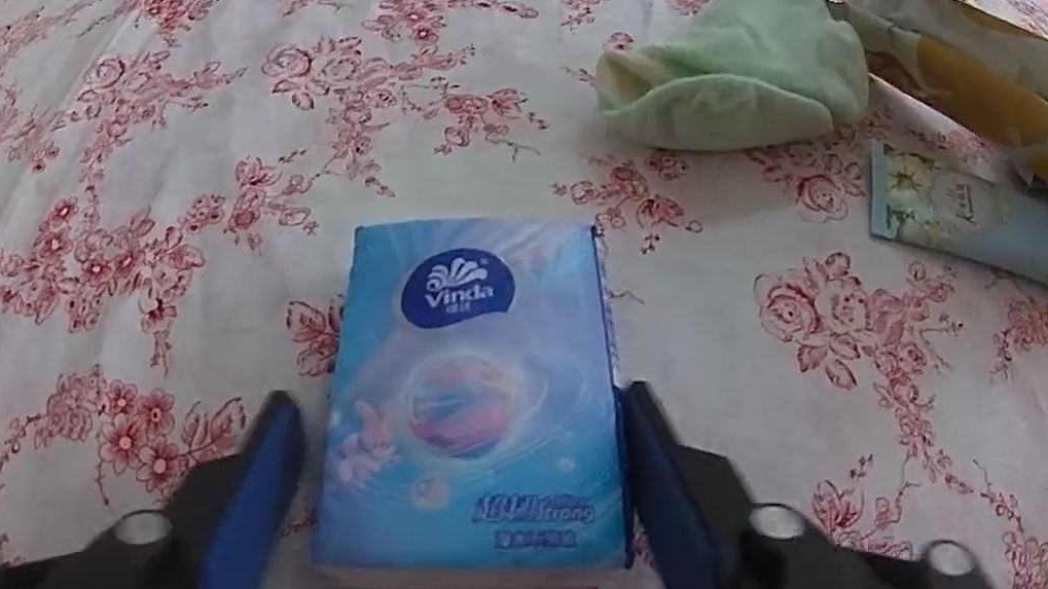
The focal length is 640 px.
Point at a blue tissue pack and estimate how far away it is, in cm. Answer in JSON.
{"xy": [473, 465], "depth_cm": 10.1}
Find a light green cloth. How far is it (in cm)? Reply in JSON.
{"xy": [764, 66], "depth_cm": 15.8}
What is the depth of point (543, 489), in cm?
9.8
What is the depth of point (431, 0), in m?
0.228
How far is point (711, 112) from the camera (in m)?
0.157
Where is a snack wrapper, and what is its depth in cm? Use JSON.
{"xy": [992, 75], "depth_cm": 14.4}
